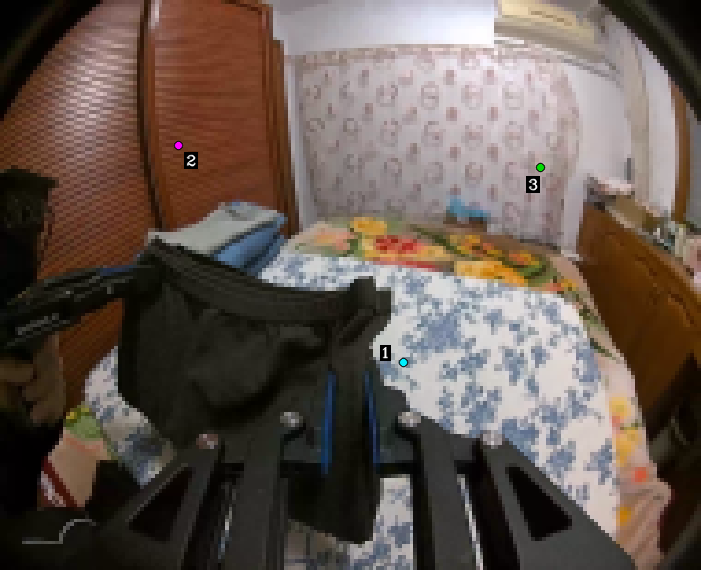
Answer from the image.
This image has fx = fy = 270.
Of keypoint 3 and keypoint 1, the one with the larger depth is keypoint 3.
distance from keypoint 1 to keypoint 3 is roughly 1.938 metres
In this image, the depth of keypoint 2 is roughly 0.727 metres.
